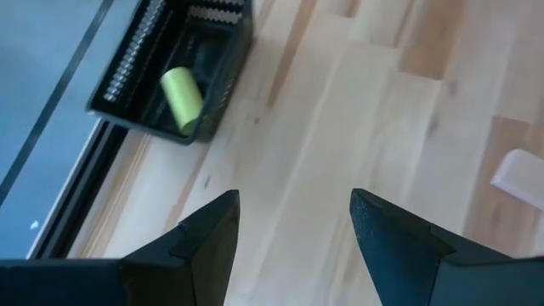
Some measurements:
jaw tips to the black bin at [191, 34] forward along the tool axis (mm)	235
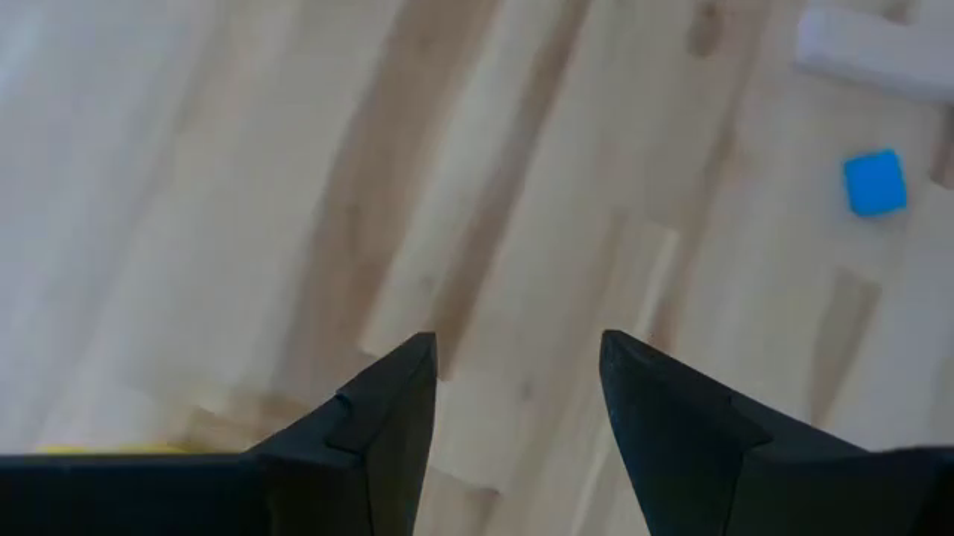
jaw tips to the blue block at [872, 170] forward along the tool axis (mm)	167
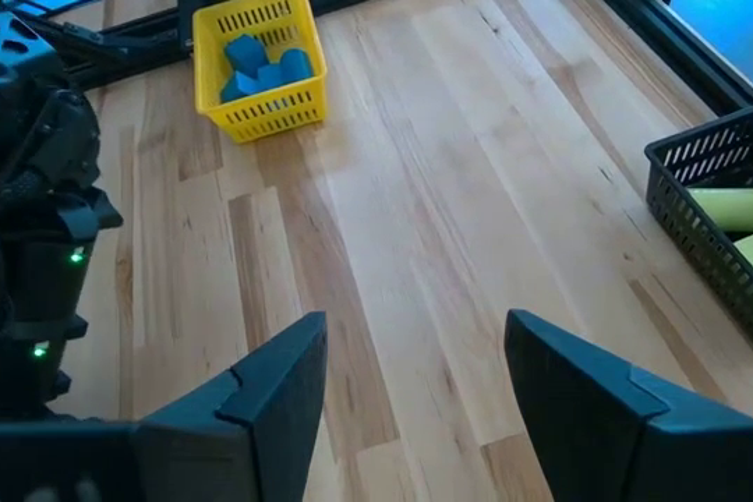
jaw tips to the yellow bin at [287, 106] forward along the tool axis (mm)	320
